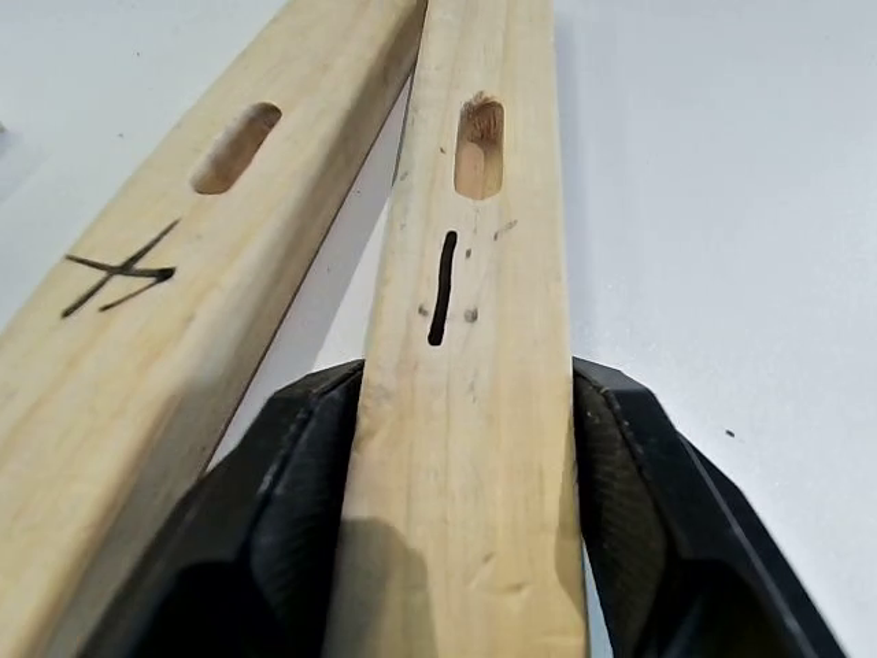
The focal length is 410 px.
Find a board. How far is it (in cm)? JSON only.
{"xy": [132, 352], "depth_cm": 8.2}
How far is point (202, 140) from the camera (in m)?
0.111
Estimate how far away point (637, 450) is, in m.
0.061
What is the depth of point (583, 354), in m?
0.102
